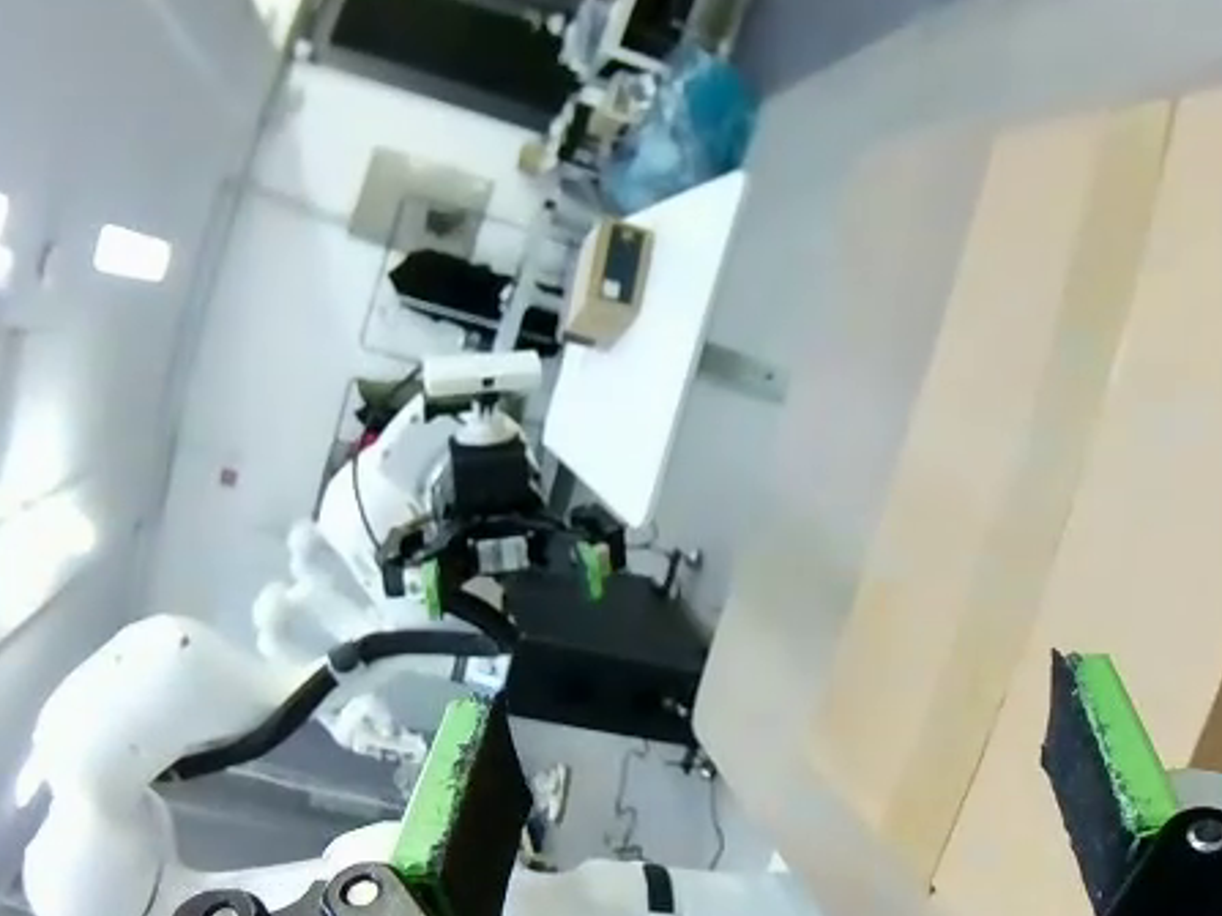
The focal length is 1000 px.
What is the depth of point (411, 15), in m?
5.644
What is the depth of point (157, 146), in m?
3.920
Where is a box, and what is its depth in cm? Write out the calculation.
Position in the image: (608, 288)
Edges: (592, 346), (623, 222)
Span in the image = sqrt((623 - 592)^2 + (346 - 222)^2) = 128 px
True span ≈ 27.8 cm
Distance from the camera = focal length * true span / span in the image = 1000 * 27.8 / 128 = 217.2 cm
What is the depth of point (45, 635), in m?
3.921
